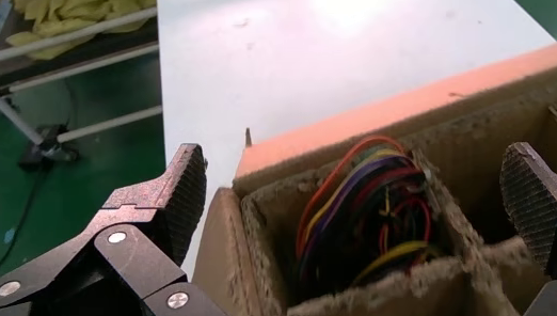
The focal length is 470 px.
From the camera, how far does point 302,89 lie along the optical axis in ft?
2.272

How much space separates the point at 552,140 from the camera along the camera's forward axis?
0.851ft

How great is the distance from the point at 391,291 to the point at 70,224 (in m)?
1.650

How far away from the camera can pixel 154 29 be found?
4.723ft

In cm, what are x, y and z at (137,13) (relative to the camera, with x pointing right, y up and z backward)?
(-41.3, 42.7, -138.8)

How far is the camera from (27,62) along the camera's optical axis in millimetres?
1480

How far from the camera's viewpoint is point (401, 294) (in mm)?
216

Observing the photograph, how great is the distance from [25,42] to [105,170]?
1.773 ft

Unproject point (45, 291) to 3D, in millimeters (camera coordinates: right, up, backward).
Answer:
(-45, -26, -95)

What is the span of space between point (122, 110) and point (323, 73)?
1452 mm

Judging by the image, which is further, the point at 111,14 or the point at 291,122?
the point at 111,14

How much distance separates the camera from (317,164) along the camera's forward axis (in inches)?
10.15

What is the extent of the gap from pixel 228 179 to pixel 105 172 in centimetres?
129.3

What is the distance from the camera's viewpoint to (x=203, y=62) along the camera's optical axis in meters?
0.786

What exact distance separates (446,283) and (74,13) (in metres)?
1.426

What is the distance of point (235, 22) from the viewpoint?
0.834 meters

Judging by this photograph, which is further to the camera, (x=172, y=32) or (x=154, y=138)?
(x=154, y=138)

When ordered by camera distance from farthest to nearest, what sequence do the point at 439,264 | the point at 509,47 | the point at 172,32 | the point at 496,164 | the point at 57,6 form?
the point at 57,6, the point at 172,32, the point at 509,47, the point at 496,164, the point at 439,264

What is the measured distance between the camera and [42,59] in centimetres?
147.5

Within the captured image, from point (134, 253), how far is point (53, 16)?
1.495 m

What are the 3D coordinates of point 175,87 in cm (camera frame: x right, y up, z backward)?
(-16.4, 11.5, -76.3)

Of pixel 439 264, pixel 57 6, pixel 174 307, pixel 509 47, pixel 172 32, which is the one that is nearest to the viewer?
pixel 174 307

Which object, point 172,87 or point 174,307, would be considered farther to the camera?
point 172,87
